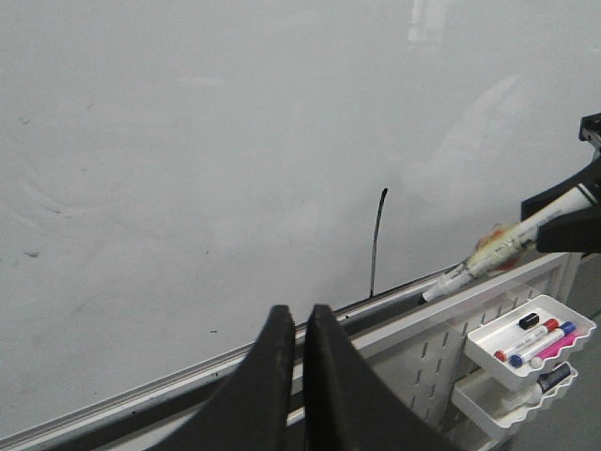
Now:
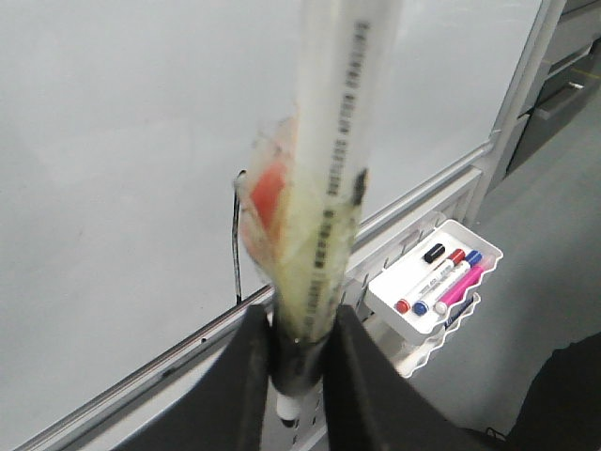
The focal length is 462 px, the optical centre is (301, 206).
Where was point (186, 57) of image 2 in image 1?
[366, 111]
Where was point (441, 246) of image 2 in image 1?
[536, 315]
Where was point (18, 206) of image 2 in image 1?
[282, 176]
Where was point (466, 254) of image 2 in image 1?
[560, 324]
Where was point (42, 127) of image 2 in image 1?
[301, 136]
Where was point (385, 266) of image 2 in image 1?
[482, 322]
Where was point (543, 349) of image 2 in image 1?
out of view
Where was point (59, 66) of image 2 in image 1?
[314, 107]
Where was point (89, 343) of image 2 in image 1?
[288, 283]
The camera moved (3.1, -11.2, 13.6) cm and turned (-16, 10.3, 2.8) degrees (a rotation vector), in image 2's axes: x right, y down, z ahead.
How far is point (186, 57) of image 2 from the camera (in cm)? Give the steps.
Match in image 1: (366, 111)
Lens distortion: small
With the camera's turn undone = (366, 111) rotated by (16, -10.3, -2.8) degrees = (276, -36)
Parallax in y = -36 − 57 = -93 px
Pixels from centre = -36 − 206 = -242 px
Depth = (focal length × move down − pixels from centre × move ahead) ÷ parallax = (462 × (-11.2) − (-242) × 13.6) ÷ (-93) = (-5174.4 − (-3291.2)) ÷ (-93) = -1883.2 ÷ (-93) = 20.2 cm
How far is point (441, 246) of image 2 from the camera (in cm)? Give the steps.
Match in image 1: (536, 315)
Lens distortion: small
With the camera's turn undone = (536, 315) rotated by (16, -10.3, -2.8) degrees = (437, 172)
Parallax in y = 172 − 246 = -74 px
Pixels from centre = 172 − 206 = -34 px
Depth = (focal length × move down − pixels from centre × move ahead) ÷ parallax = (462 × (-11.2) − (-34) × 13.6) ÷ (-74) = (-5174.4 − (-462.4)) ÷ (-74) = -4712 ÷ (-74) = 63.7 cm
